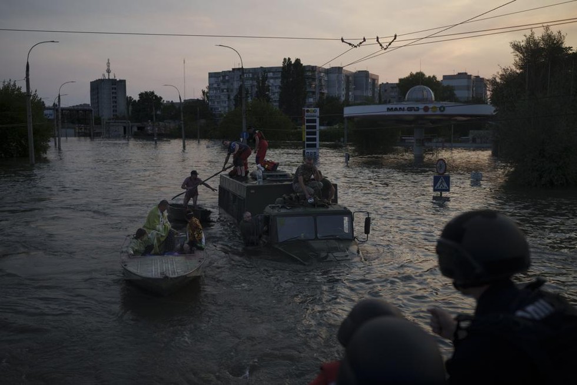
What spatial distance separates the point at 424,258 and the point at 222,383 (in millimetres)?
9263

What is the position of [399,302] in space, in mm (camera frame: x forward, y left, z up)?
(11734, -2413, -2400)

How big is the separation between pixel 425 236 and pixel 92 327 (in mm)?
11980

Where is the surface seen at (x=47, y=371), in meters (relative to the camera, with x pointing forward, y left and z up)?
(8.46, 3.77, -2.81)

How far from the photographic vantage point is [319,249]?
519 inches

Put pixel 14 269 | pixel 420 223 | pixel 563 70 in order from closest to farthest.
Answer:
pixel 14 269 < pixel 420 223 < pixel 563 70

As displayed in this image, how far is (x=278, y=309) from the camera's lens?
36.5 ft

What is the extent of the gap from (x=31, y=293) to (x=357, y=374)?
12.7 m

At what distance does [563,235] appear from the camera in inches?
757

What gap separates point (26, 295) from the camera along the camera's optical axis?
1271 centimetres

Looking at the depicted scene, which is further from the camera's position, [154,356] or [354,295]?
[354,295]

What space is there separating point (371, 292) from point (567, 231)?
1151 cm

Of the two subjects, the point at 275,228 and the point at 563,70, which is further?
the point at 563,70

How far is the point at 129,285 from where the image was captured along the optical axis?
41.7ft

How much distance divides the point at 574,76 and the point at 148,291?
37155 millimetres

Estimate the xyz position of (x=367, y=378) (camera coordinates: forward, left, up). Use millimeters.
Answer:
(1929, -283, -666)

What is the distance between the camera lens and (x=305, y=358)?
884cm

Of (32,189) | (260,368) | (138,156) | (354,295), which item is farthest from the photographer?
(138,156)

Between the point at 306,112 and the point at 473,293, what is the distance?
202ft

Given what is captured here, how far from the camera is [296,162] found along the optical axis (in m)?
56.3

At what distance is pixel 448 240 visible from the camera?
2445 millimetres

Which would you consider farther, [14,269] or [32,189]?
[32,189]

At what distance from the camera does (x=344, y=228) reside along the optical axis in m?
13.8
